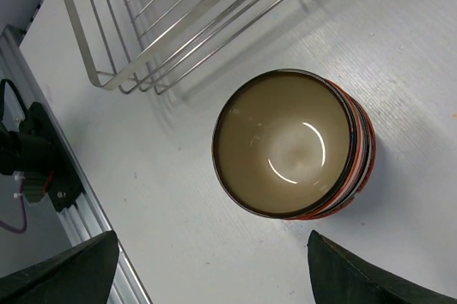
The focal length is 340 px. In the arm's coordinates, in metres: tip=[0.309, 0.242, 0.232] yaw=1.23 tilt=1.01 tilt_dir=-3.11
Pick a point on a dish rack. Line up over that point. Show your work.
Dish rack: pixel (127, 33)
Going straight down, the gripper lands at: (333, 223)
Error right in the image ≈ -0.282 m
Error up in the image ≈ 0.268 m
Image right, in the arm's axes = (cos(yaw), sin(yaw)) = (cos(1.23), sin(1.23)) = (0.334, 0.942)
Image up, in the arm's axes = (-sin(yaw), cos(yaw)) = (-0.942, 0.334)
Move = error right × image right + error up × image up = -0.282 × (0.334, 0.942) + 0.268 × (-0.942, 0.334) = (-0.347, -0.176) m
New position = tip + move = (0.309, 0.242) + (-0.347, -0.176) = (-0.038, 0.066) m
Length of the move = √((-0.347)² + (-0.176)²) = 0.389 m
Lined up already (within 0.02 m)? 0.389 ≥ 0.02, so no
